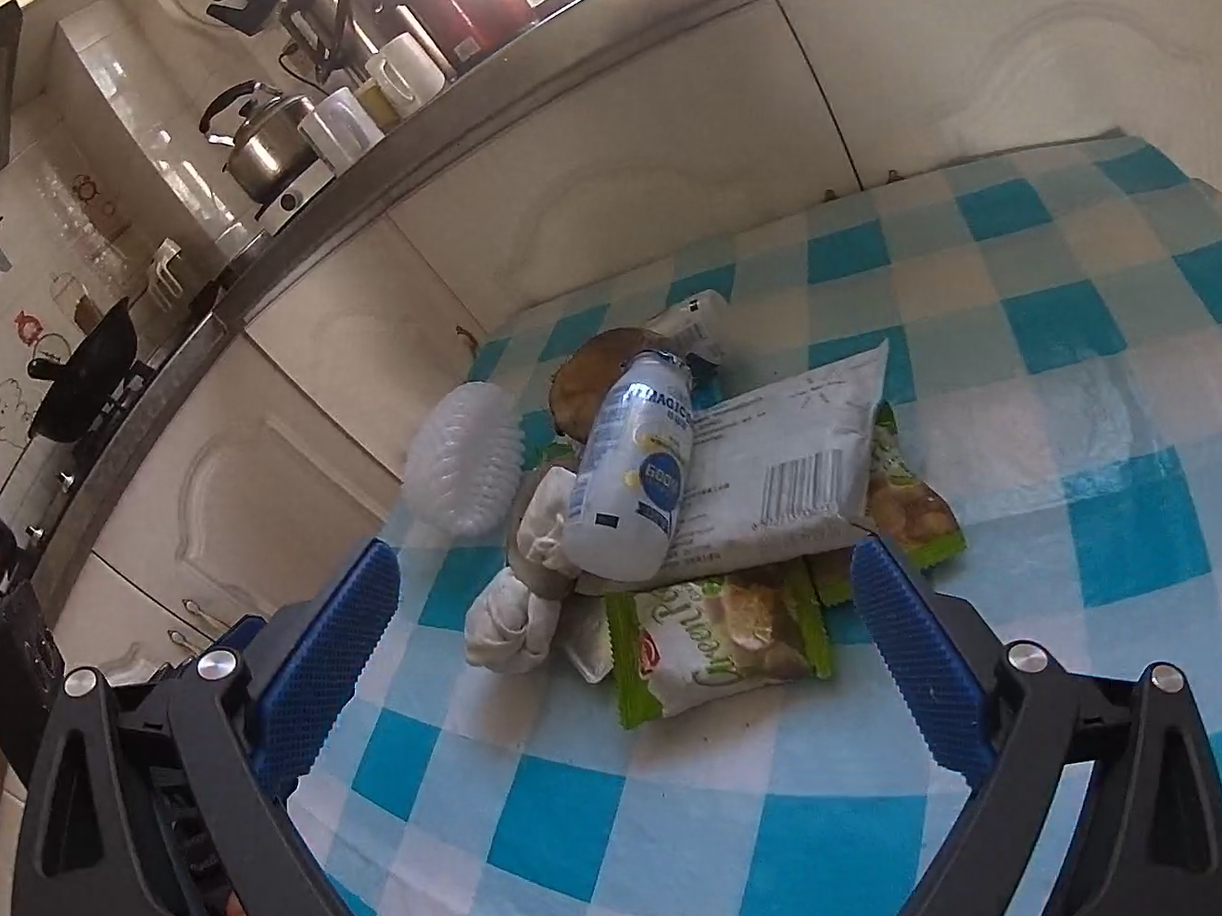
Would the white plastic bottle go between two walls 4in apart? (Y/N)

Y

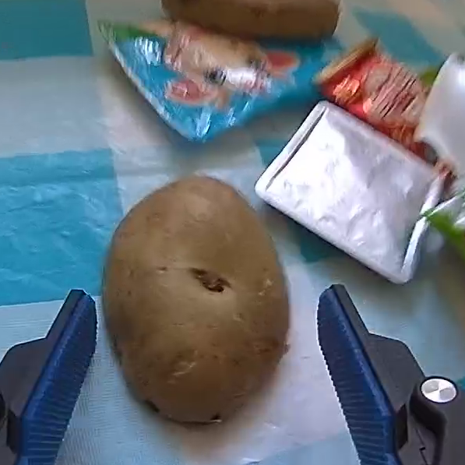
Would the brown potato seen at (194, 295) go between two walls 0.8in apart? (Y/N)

N

